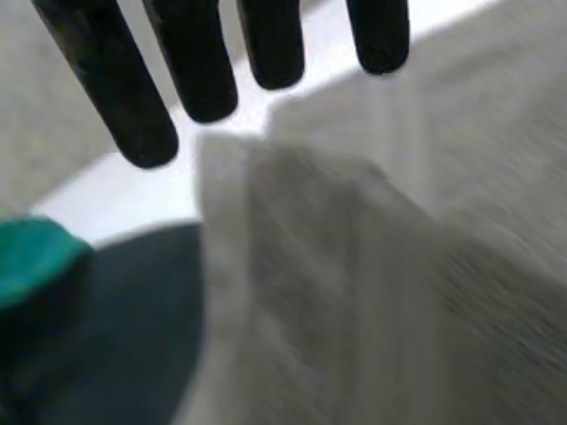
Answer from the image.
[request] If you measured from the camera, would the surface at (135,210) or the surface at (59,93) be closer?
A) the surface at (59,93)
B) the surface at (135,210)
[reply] B)
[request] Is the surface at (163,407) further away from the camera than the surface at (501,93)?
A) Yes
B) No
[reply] B)
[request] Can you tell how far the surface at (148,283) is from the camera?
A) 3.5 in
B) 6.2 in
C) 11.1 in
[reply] C)
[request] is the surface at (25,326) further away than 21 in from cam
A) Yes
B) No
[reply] B)
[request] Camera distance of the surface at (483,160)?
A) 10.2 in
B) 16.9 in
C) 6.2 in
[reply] A)
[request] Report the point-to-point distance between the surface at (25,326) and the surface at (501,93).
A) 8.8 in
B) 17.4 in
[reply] A)
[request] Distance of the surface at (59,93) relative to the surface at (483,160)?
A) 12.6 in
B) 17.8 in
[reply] B)
